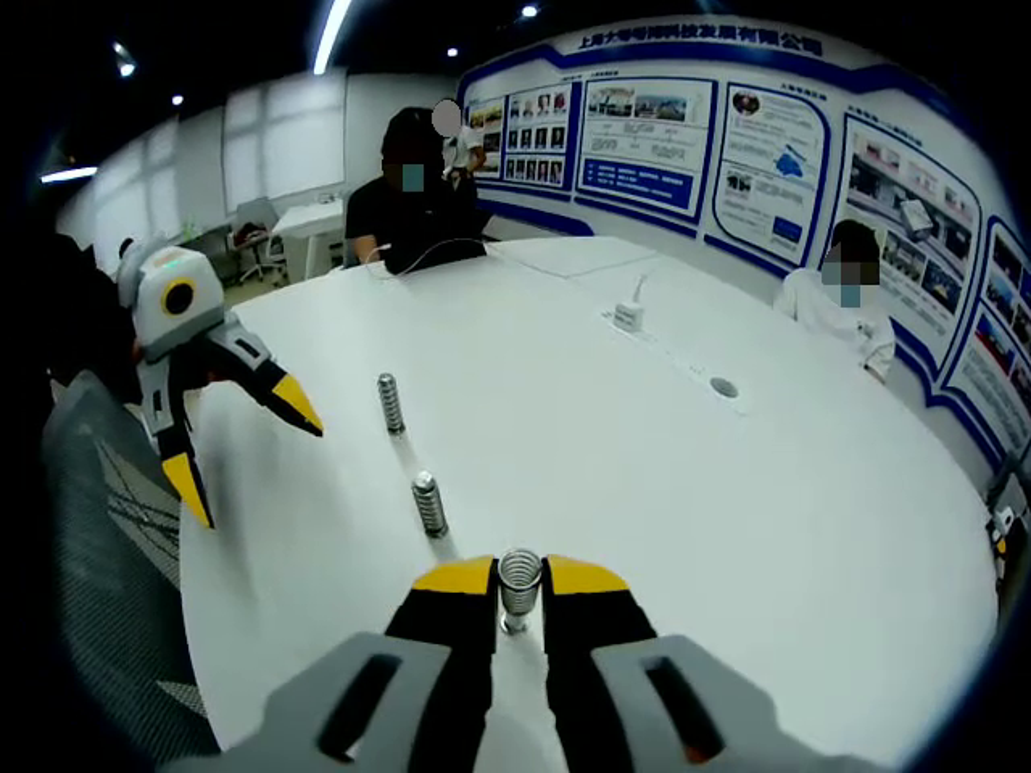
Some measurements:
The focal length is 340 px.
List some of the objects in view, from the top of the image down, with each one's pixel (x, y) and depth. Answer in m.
- white desk: [310, 223]; 1.475 m
- gray mesh chair: [268, 250]; 2.497 m
- white power adapter: [627, 316]; 0.451 m

